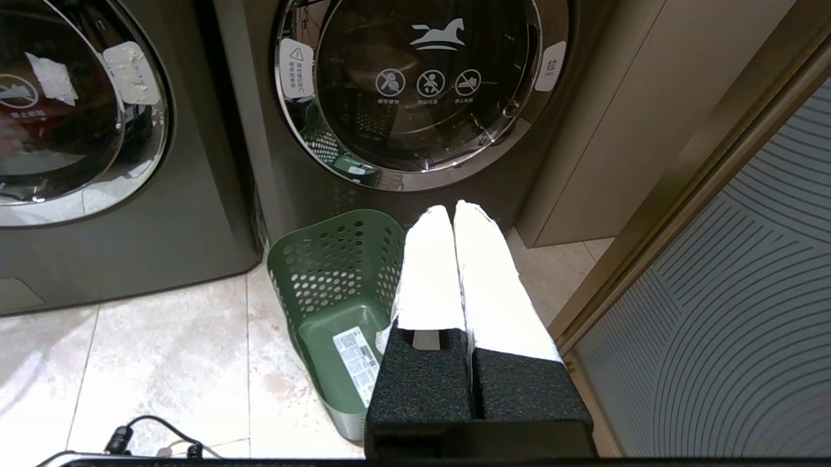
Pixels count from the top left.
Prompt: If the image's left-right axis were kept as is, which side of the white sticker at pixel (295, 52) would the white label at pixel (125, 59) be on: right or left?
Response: left

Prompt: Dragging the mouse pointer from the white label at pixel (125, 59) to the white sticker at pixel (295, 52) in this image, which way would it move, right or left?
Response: right

